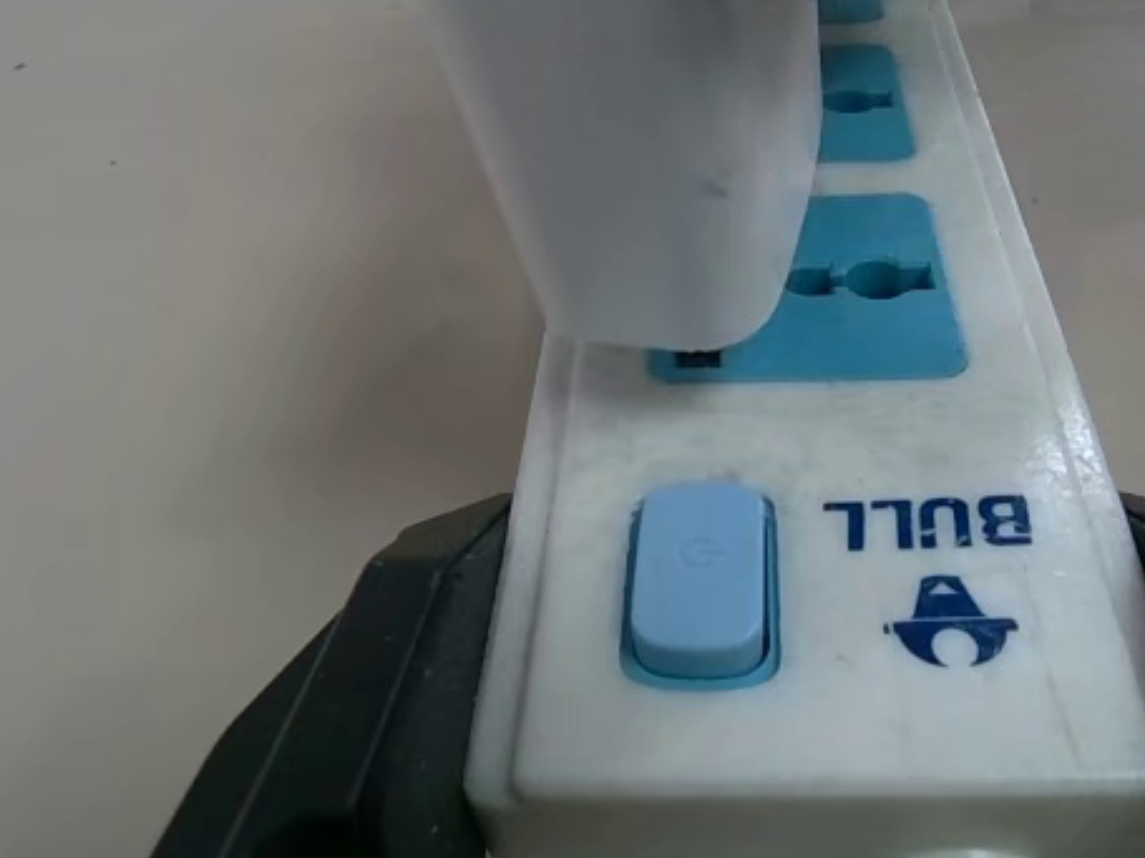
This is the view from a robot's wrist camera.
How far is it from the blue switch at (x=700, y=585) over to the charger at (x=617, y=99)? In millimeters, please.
38
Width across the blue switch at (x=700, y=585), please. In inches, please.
0.5
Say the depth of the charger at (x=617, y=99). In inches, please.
2.7
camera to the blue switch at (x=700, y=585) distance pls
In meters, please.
0.082
